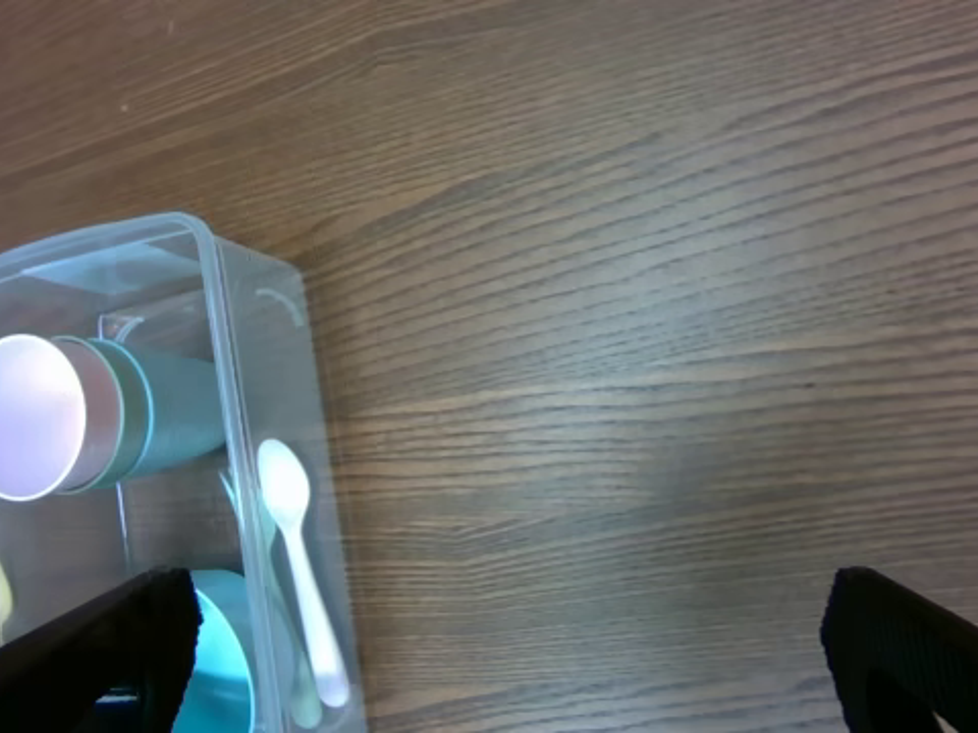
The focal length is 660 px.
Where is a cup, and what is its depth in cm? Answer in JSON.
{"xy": [39, 410], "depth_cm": 29.6}
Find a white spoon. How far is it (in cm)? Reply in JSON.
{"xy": [284, 477], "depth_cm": 38.6}
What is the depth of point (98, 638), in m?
0.073
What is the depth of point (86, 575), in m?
0.431
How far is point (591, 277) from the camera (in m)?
0.354
